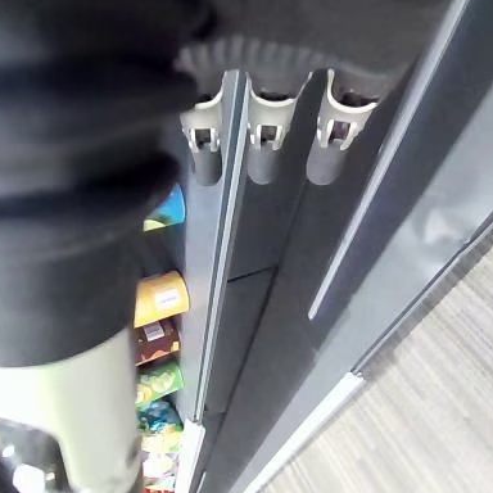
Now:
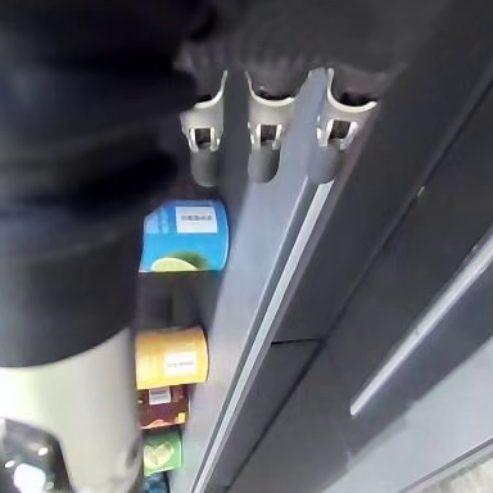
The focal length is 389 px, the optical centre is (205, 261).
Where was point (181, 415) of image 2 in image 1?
[175, 343]
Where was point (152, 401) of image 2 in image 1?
[149, 338]
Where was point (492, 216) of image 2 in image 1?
[382, 136]
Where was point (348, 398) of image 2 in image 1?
[305, 307]
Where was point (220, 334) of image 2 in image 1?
[192, 272]
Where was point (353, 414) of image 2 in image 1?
[311, 318]
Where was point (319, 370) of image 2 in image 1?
[278, 290]
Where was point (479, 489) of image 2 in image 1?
[413, 349]
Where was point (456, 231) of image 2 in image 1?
[359, 153]
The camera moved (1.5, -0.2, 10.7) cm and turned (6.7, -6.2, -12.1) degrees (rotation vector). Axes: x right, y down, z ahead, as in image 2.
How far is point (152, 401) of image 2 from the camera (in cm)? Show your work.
In image 1: (149, 338)
Lens distortion: small
With the camera's turn undone = (149, 338) rotated by (-6.7, 6.2, 12.1) degrees = (170, 376)
Shift in y = 376 - 401 = -25 px
Pixels from centre = 376 - 261 = 115 px
Depth = (focal length × move down - pixels from centre × move ahead) / shift = (389 × (-0.2) - 115 × 10.7) / (-25) = (-77.8 - 1230.5) / (-25) = -1308.3 / (-25) = 52.3 cm
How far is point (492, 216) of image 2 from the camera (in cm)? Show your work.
In image 1: (382, 136)
Lens distortion: small
With the camera's turn undone = (382, 136) rotated by (-6.7, 6.2, 12.1) degrees = (449, 224)
Shift in x = 449 - 492 = -43 px
Pixels from centre = 449 - 205 = 244 px
Depth = (focal length × move right - pixels from centre × move ahead) / shift = (389 × 1.5 - 244 × 10.7) / (-43) = (583.5 - 2610.8) / (-43) = -2027.3 / (-43) = 47.1 cm
